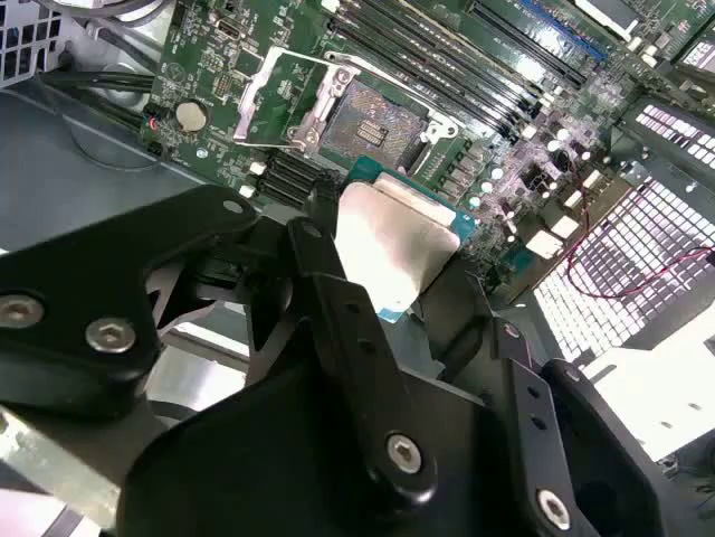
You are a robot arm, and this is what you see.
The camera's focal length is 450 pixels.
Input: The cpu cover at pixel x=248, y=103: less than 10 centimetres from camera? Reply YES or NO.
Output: NO
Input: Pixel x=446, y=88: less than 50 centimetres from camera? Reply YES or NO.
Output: YES
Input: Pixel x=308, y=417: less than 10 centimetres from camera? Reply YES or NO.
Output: YES
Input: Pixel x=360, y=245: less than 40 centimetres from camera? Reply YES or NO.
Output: YES
